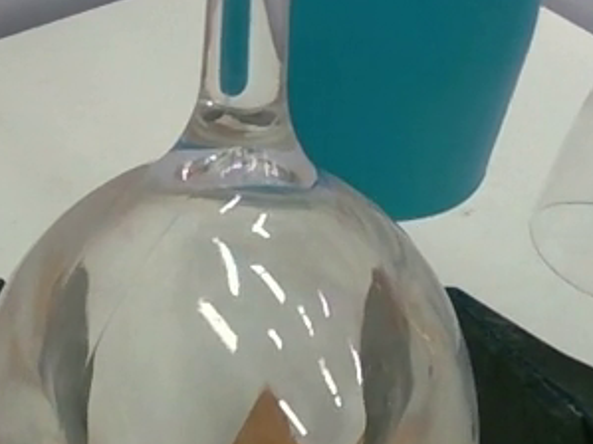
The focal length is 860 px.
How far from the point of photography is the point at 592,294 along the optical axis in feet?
1.618

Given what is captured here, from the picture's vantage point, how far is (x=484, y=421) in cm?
11.9

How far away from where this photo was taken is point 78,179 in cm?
46.8

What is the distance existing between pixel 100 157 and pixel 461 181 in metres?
0.293

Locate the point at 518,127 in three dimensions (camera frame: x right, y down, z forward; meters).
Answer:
(0.150, -0.065, 0.597)

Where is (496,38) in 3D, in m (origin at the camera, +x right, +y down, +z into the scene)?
(0.048, -0.044, 0.209)

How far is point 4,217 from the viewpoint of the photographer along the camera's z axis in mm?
435

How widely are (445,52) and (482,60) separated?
12 mm

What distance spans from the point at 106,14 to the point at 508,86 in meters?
0.423

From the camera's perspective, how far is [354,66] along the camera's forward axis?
0.204m

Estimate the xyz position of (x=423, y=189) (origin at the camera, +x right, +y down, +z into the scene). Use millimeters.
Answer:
(34, -9, 233)

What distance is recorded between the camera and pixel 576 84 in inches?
25.90

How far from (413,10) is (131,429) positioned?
0.125m

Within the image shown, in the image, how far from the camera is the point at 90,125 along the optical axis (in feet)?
1.648

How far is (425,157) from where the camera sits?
22.5 centimetres

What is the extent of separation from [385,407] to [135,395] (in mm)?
31

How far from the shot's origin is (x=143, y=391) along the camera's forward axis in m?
0.105
